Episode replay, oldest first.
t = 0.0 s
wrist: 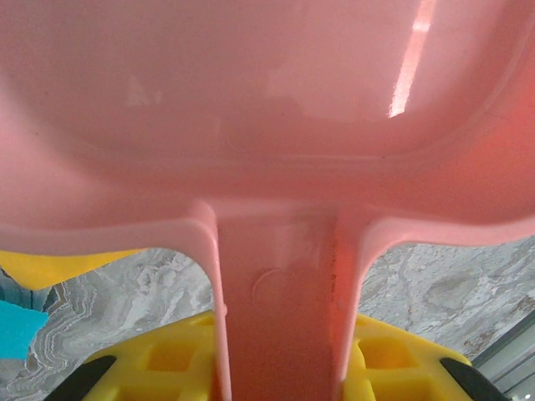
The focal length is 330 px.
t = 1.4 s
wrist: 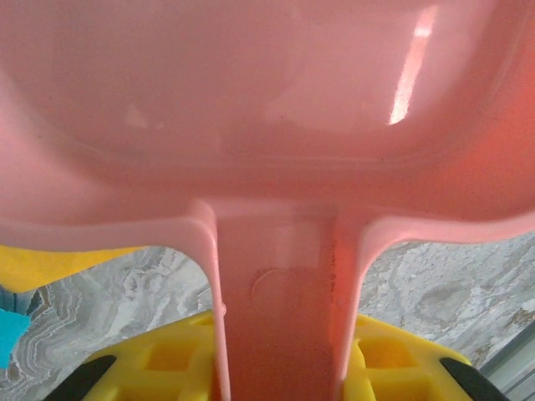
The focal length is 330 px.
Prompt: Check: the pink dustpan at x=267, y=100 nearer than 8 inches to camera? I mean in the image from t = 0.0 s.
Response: Yes.

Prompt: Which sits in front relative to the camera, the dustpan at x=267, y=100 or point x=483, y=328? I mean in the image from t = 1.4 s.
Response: dustpan at x=267, y=100

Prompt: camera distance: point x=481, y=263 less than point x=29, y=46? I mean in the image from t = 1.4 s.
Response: No.

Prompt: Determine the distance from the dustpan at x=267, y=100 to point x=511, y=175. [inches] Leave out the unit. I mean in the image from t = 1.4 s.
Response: 2.3

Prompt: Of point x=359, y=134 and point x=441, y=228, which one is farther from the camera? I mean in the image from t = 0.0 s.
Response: point x=359, y=134

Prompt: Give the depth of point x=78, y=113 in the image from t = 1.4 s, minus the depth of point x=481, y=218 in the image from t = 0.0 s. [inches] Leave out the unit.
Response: 0.9

